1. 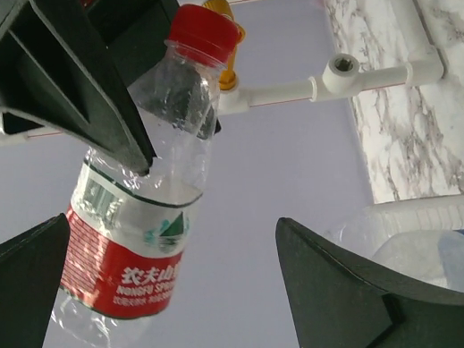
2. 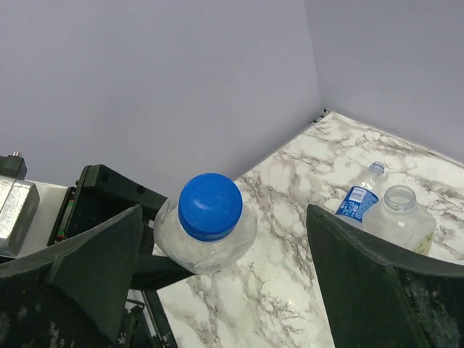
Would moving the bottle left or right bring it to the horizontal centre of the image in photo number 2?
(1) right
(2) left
(2)
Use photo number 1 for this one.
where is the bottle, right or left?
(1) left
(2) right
(1)
